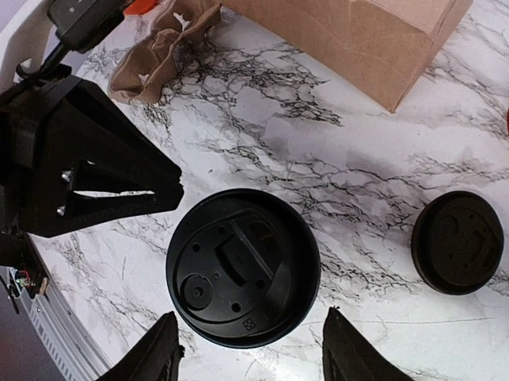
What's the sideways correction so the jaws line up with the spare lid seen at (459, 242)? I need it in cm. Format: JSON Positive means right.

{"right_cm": 16.8}

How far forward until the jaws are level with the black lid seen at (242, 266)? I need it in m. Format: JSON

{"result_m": 0.040}

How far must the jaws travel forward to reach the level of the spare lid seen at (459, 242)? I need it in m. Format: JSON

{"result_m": 0.072}

